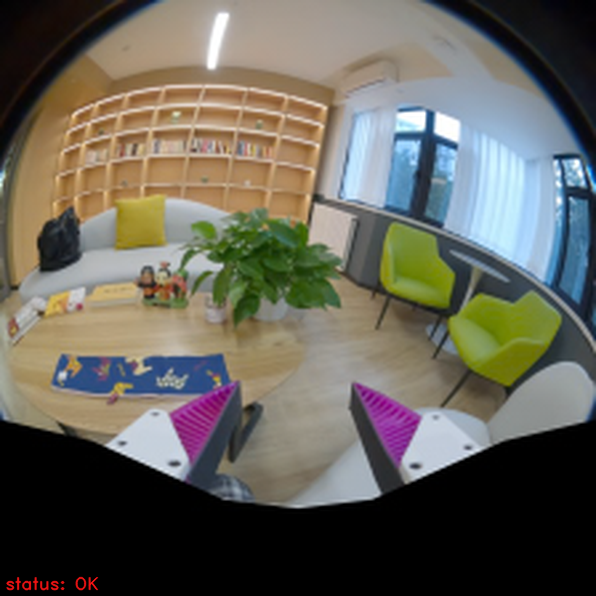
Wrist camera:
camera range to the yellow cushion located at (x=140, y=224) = 1.27 m
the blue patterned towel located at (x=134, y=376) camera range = 0.41 m
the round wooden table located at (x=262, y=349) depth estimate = 0.62 m
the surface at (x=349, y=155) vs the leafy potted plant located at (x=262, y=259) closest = the leafy potted plant located at (x=262, y=259)
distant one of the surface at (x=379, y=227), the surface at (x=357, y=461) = the surface at (x=379, y=227)
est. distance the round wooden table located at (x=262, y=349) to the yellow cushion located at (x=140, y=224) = 1.35 m
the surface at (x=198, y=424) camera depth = 0.09 m
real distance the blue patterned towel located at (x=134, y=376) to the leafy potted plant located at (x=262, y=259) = 0.42 m
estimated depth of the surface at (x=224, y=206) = 2.84 m
